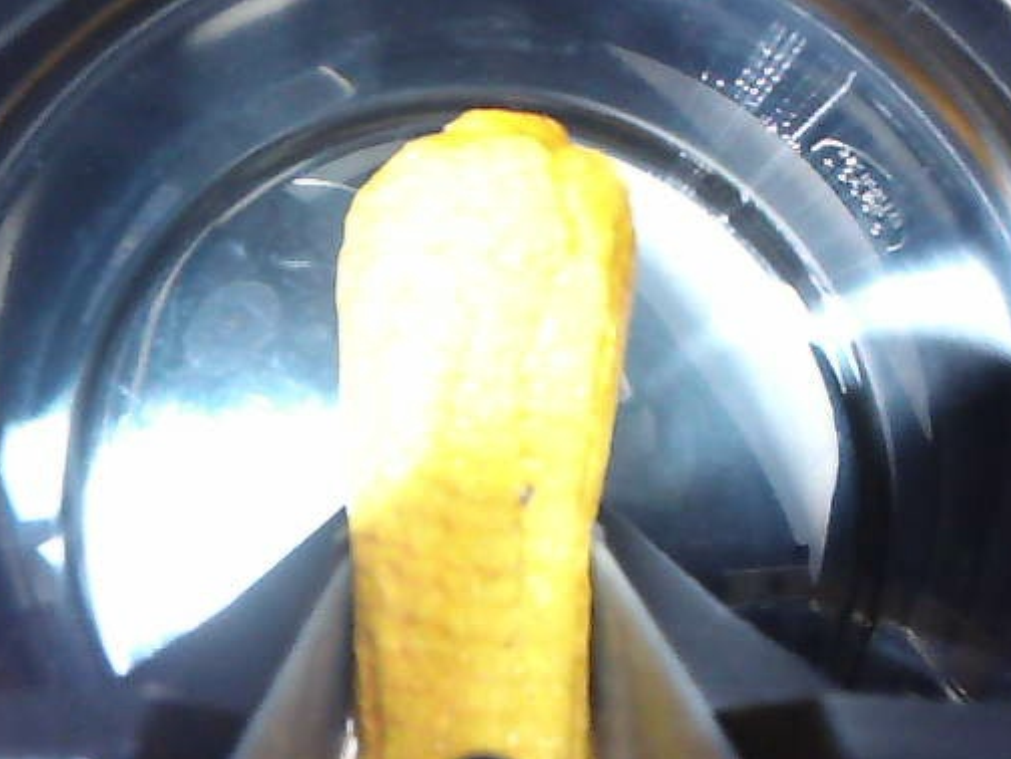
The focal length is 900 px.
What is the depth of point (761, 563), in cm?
17.5
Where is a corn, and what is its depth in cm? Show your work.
Pixel: (486, 452)
Edge pixels: (348, 471), (604, 471)
Size in pixels = 604 - 348 = 256 px
Actual size ≈ 3.2 cm
Distance from the camera = focal length * actual size / size in pixels = 900 * 3.2 / 256 = 11.2 cm
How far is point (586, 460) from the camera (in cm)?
11.1
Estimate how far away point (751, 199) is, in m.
0.17
